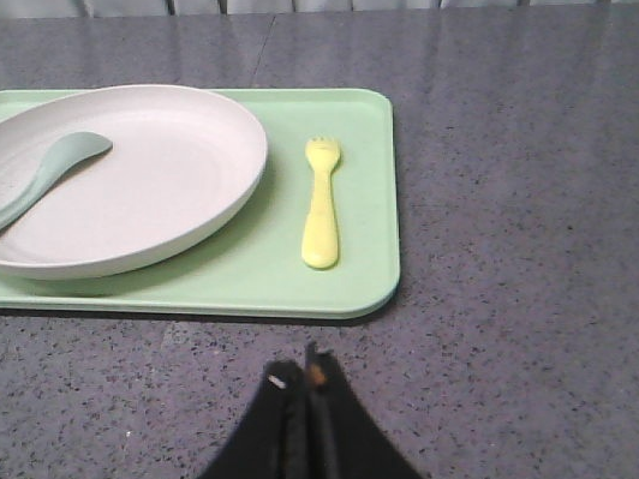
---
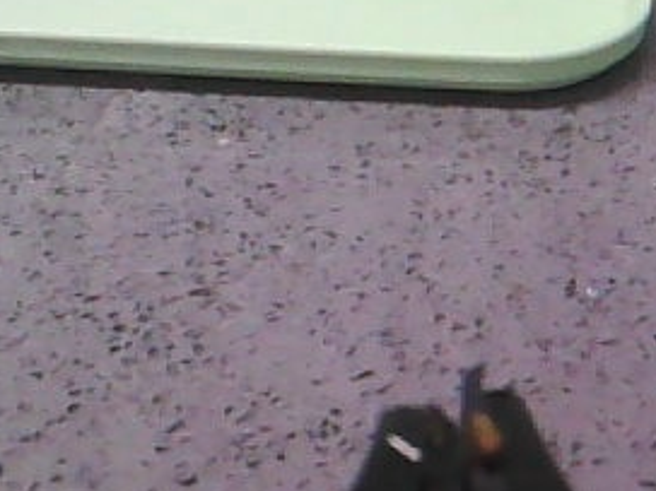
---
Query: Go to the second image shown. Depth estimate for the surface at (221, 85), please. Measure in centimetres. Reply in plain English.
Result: Close to 29.1cm.
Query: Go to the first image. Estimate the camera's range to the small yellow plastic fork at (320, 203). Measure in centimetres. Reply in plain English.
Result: The depth is 39.3cm.
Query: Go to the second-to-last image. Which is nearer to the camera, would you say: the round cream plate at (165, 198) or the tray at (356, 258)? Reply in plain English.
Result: The tray, by the look of it.
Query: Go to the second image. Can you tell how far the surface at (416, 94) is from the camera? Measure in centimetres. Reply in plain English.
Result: Its depth is about 28.2cm.
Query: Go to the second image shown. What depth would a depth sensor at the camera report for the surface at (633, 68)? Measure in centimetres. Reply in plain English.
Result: Approximately 28.6cm.
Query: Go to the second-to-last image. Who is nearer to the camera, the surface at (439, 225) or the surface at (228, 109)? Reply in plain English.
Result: Pretty sure it's the surface at (439, 225).
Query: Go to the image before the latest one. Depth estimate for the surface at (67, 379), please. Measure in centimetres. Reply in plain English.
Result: Depth: 29.6cm.
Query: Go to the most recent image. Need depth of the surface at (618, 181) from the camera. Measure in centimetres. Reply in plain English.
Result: Estimated at 24.8cm.
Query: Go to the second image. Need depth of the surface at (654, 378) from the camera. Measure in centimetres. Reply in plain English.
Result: The surface at (654, 378) sits about 20.1cm away.
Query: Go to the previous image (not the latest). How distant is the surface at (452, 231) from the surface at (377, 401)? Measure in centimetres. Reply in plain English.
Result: About 14.0cm.
